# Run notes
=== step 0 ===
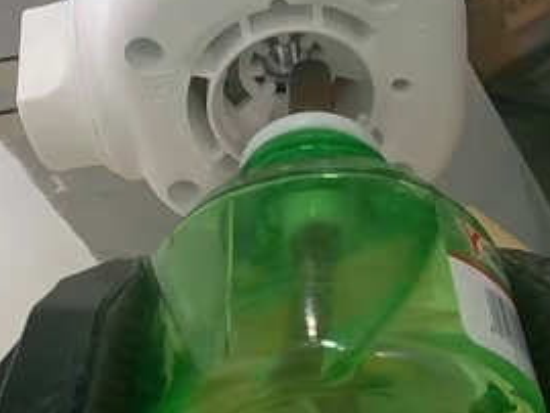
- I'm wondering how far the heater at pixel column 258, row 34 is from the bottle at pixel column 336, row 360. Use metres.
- 0.059 meters
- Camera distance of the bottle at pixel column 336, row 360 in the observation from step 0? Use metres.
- 0.073 meters
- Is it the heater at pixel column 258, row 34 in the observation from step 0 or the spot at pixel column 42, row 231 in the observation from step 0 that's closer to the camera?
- the heater at pixel column 258, row 34 in the observation from step 0
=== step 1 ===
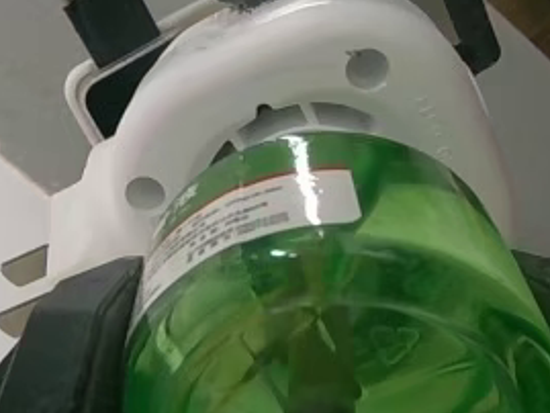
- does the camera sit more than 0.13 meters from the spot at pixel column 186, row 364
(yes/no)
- no
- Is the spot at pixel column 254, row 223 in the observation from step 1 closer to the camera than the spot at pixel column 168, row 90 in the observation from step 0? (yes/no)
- yes
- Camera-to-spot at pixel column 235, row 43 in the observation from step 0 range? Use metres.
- 0.117 meters
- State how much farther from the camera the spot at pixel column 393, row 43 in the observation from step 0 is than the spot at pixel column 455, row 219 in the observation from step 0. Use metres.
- 0.030 meters
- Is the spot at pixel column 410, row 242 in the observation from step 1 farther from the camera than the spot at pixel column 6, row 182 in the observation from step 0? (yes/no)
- no
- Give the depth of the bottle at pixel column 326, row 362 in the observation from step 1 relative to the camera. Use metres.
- 0.074 meters
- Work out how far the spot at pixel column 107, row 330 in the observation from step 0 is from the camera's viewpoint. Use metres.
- 0.076 meters
